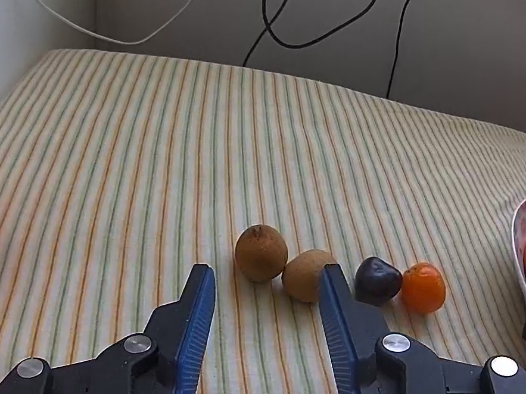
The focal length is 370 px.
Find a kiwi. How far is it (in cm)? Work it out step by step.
Position in the image: (259, 250)
Edges: (244, 230), (276, 275)
Size in pixels = sqrt((276 - 244)**2 + (275 - 230)**2) = 55 px
True size ~ 2.6 cm
Distance = focal length * true size / size in pixels = 370 * 2.6 / 55 = 17.5 cm
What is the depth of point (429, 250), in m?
0.214
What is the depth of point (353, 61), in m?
0.448
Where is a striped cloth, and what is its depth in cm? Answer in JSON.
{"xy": [120, 169], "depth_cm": 20.1}
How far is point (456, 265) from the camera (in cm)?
21.0
